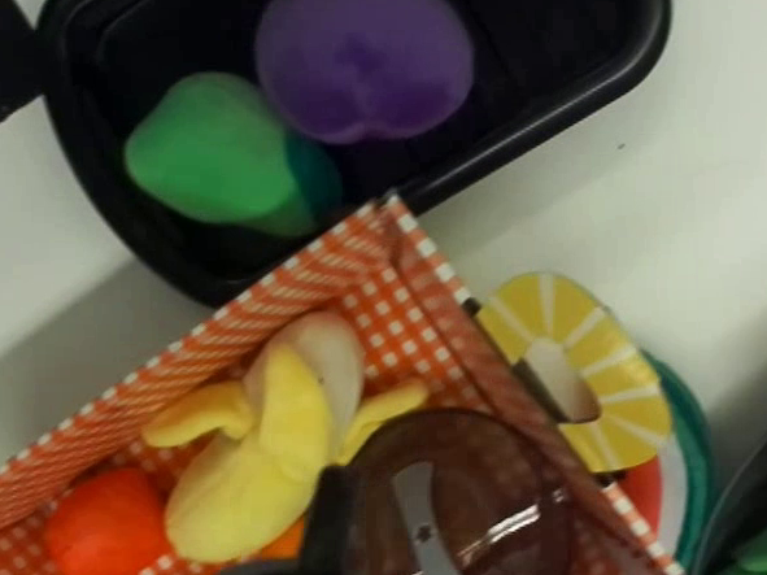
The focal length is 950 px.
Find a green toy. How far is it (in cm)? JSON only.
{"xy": [235, 173], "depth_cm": 36.9}
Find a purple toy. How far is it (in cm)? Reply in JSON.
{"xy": [361, 36], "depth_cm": 34.6}
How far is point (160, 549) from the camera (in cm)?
42.4
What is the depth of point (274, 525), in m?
0.400
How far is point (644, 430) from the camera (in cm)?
32.2
